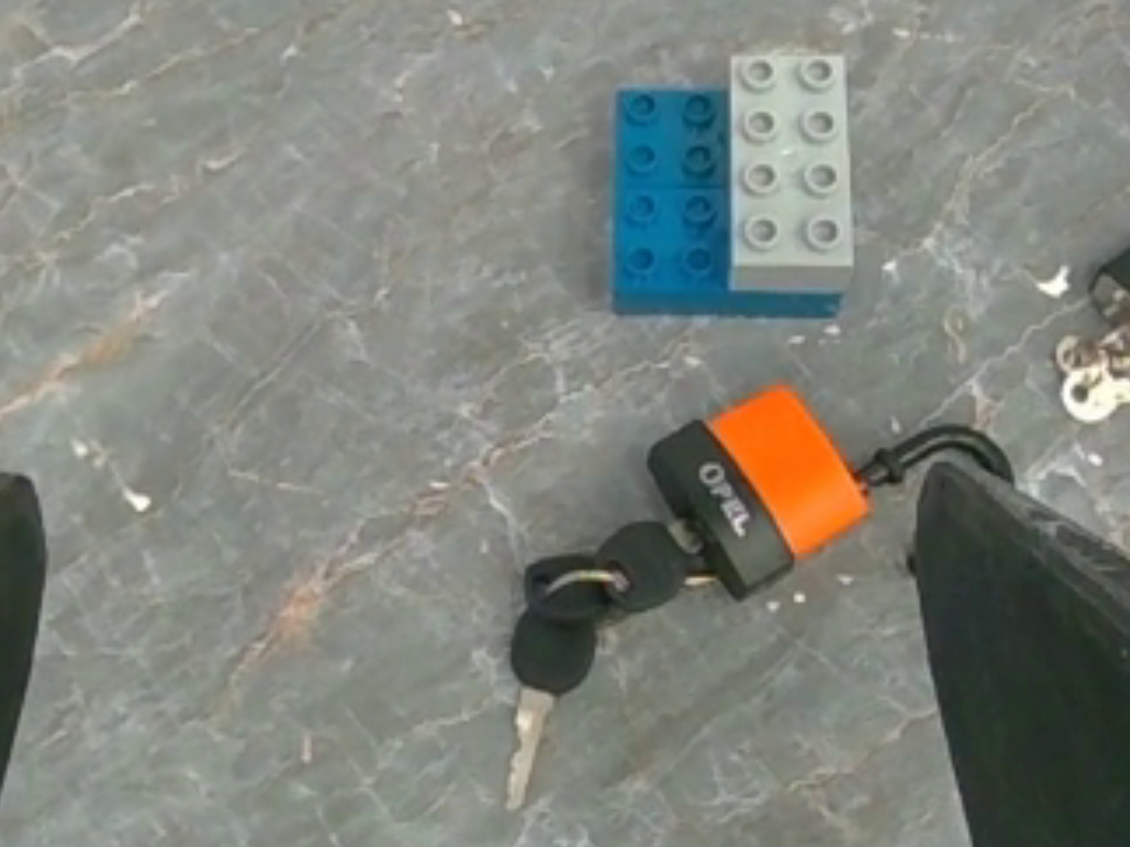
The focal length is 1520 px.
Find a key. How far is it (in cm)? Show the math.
Location: (558, 649)
Edges: (522, 804), (558, 625)
Size in the image = sqrt((558 - 522)^2 + (804 - 625)^2) = 183 px
True size: about 4.6 cm
Depth = focal length * true size / size in the image = 1520 * 4.6 / 183 = 38.2 cm
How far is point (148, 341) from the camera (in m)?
0.447
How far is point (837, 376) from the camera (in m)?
0.425
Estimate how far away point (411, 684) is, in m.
0.403
